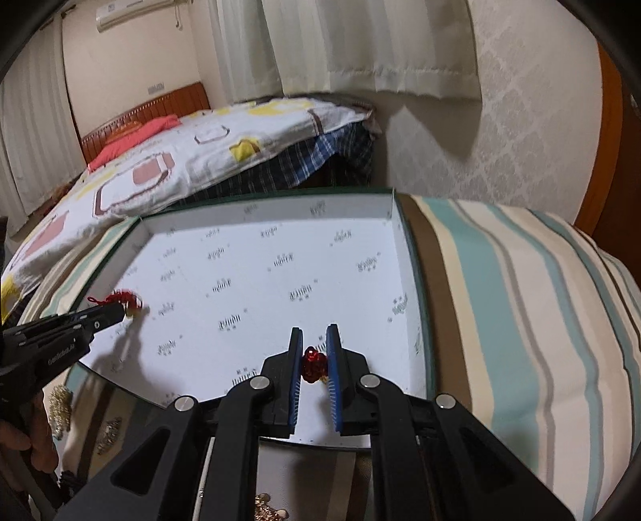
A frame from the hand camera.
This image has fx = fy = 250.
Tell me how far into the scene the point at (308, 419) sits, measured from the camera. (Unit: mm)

about 124mm

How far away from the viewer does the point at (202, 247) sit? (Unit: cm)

about 25.2cm

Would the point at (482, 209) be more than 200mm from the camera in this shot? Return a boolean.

true

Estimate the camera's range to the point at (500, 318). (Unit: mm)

about 145mm

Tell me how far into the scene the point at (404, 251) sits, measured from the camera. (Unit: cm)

about 18.1cm

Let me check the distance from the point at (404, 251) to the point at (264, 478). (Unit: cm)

about 18.3cm

